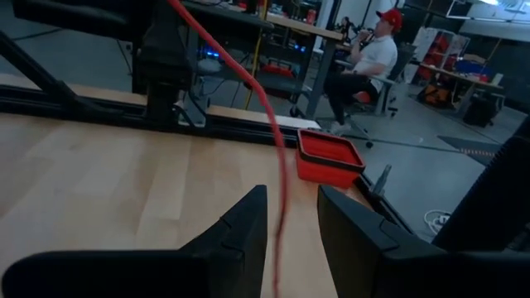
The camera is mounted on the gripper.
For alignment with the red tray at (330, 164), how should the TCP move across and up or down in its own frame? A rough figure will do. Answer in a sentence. The alignment correction needed for the red tray at (330, 164) in the gripper's own frame is 4 inches right and 5 inches down.
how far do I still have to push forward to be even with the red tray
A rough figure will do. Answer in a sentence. In the pointing direction, the distance still to close between the jaws and the red tray is 12 inches.
